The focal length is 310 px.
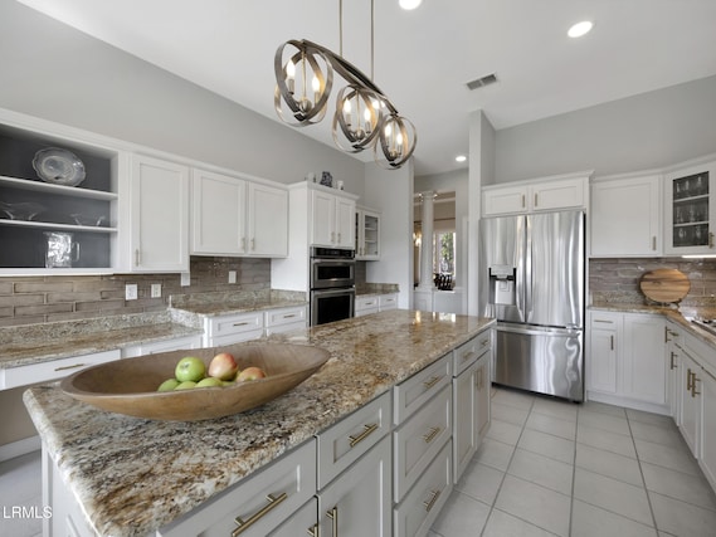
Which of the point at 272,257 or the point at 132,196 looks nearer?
the point at 132,196

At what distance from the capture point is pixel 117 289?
247 cm

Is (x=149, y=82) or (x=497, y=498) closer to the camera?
(x=497, y=498)

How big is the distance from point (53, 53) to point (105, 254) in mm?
1446

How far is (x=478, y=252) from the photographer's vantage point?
11.5 feet

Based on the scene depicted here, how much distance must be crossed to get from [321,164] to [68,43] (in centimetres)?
269

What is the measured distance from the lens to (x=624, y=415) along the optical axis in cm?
284

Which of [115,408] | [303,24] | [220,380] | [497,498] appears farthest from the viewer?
[303,24]

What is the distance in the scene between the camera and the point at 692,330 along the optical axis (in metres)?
2.04

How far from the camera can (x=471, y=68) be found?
2782 mm

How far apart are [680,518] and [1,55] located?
484 centimetres

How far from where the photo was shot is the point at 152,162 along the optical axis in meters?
2.42

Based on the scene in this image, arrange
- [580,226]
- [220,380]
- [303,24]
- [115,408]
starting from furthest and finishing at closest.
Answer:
[580,226]
[303,24]
[220,380]
[115,408]

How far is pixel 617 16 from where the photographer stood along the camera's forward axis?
7.27 ft

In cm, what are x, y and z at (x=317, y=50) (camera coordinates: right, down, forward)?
(-17, -93, 134)

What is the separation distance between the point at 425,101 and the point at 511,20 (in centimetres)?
116

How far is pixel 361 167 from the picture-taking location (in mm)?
5189

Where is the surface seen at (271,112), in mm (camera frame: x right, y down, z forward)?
(-989, -1768, 3550)

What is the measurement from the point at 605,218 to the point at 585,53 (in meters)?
1.51

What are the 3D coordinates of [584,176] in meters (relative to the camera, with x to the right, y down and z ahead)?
(2.17, -0.88, 3.04)

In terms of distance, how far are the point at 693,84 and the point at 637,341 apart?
2504mm

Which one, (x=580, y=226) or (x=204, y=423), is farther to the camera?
(x=580, y=226)

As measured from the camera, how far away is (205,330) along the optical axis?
2.52 m
